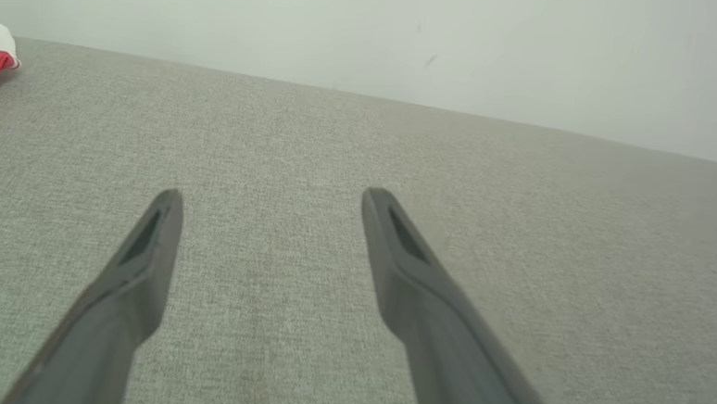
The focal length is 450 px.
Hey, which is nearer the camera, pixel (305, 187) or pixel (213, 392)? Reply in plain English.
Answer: Of pixel (305, 187) and pixel (213, 392), the camera is closer to pixel (213, 392).
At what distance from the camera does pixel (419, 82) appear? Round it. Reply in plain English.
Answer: In this image, the depth of pixel (419, 82) is roughly 66cm.
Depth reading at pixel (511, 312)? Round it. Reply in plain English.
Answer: The camera sees pixel (511, 312) at a depth of 25cm.
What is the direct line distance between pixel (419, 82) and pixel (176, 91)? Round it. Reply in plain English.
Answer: The 3D distance between pixel (419, 82) and pixel (176, 91) comes to 39cm.
